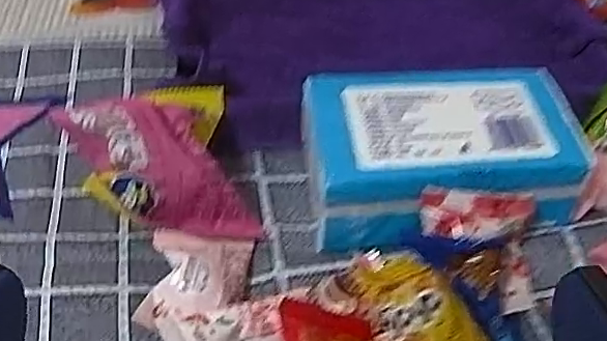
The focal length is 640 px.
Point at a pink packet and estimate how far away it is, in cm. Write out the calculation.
Location: (157, 175)
Edges: (106, 203), (202, 145)
Span in the image = √((202 − 106)² + (203 − 145)²) = 112 px
Physical span ≈ 6.0 cm
Depth = focal length × physical span ÷ span in the image = 640 × 6.0 ÷ 112 = 34.3 cm
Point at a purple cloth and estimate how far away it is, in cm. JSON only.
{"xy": [250, 26], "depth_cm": 52.2}
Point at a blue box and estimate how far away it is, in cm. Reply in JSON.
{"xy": [382, 138], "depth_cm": 33.7}
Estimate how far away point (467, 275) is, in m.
0.293
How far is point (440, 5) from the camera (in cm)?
55.6
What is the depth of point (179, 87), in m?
0.391
